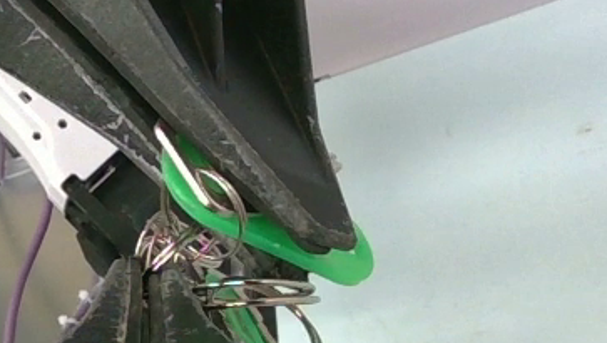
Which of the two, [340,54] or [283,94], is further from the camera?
[340,54]

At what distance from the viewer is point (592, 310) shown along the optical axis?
457 mm

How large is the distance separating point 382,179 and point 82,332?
0.50m

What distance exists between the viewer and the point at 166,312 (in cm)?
10.6

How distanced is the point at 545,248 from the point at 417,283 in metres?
0.08

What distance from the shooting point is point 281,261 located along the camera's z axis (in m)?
0.14

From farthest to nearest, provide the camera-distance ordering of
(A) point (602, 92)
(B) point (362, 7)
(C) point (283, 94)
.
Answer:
(B) point (362, 7) → (A) point (602, 92) → (C) point (283, 94)

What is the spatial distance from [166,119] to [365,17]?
2.124 ft

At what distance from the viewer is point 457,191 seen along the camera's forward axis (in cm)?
55.6

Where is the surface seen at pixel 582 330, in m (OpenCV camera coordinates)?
(0.155, 0.091, 0.449)

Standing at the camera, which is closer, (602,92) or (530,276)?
(530,276)

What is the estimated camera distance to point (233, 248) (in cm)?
14.5

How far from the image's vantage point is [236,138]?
5.18 inches

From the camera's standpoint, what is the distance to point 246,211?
0.451 ft

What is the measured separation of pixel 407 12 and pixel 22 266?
1.496 ft

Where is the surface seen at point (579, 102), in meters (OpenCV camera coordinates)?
(0.198, -0.050, 0.586)

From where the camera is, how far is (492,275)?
19.40 inches
